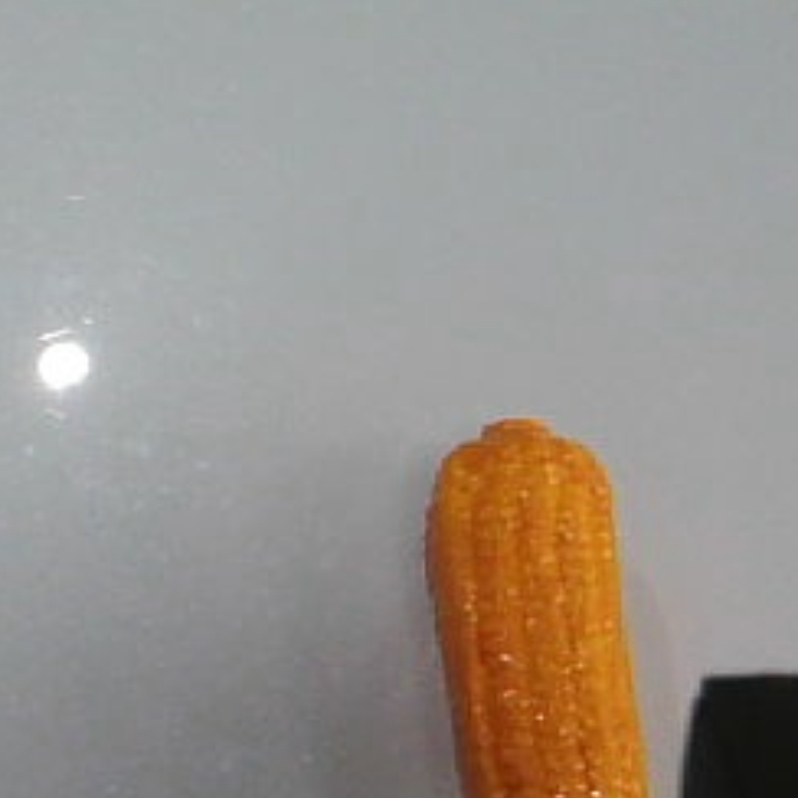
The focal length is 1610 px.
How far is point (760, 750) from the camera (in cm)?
10.4
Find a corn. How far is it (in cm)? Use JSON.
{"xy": [524, 567], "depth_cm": 37.2}
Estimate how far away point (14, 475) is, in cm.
44.7
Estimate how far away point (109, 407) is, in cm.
45.4
